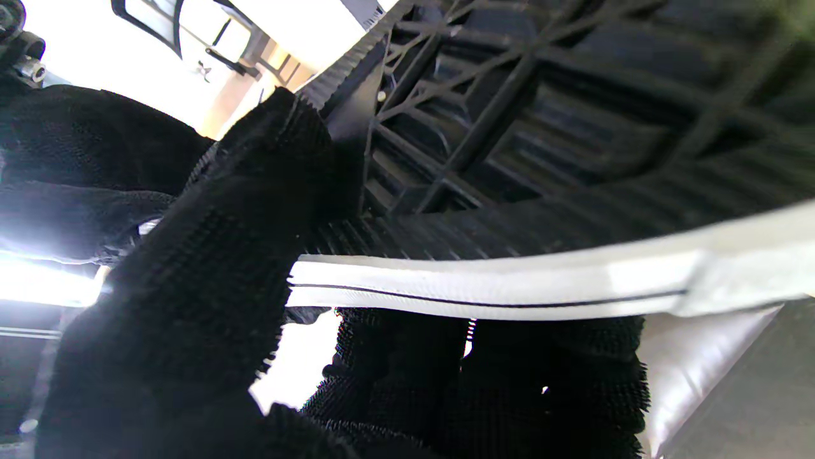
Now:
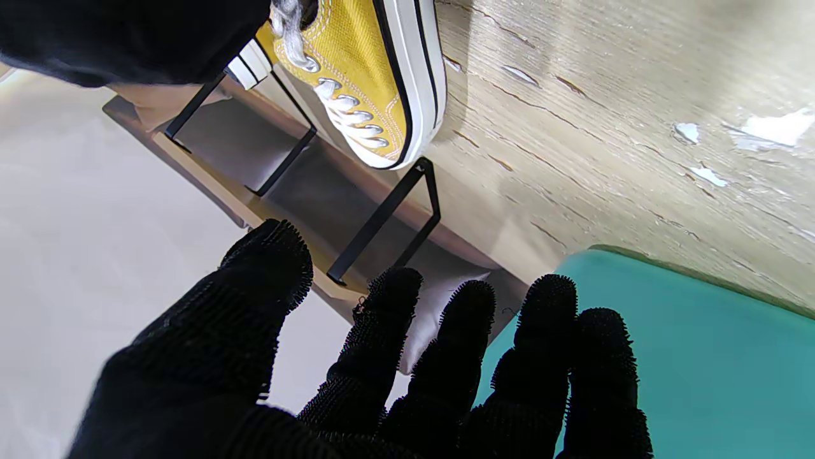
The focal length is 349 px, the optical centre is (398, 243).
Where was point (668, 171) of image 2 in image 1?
out of view
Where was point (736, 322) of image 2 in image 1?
out of view
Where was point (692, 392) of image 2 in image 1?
out of view
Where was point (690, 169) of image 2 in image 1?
out of view
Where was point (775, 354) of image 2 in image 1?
out of view
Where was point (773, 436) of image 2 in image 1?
out of view
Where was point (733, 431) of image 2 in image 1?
out of view
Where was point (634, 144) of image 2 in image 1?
out of view
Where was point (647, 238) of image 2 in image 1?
out of view
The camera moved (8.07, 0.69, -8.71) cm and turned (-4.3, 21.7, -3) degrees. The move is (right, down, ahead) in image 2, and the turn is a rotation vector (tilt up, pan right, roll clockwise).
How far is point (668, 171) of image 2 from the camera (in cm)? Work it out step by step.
In image 1: out of view, so can't triangulate
Depth by eye ≈ 14.8 cm
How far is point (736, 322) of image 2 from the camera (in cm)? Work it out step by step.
In image 1: out of view, so can't triangulate
Depth by eye ≈ 17.4 cm
